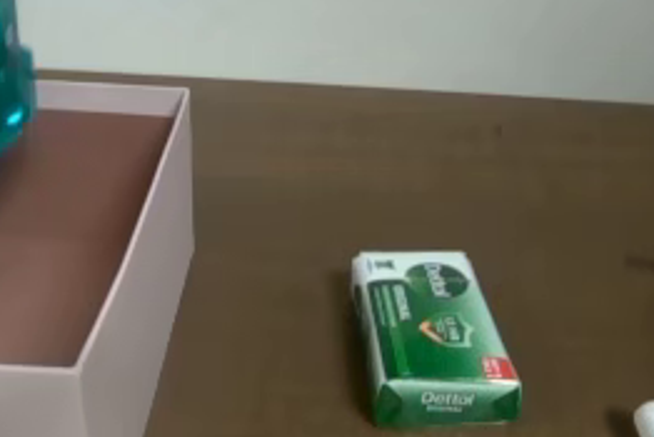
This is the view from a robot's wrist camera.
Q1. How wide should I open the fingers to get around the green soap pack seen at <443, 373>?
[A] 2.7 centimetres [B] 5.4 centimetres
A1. B

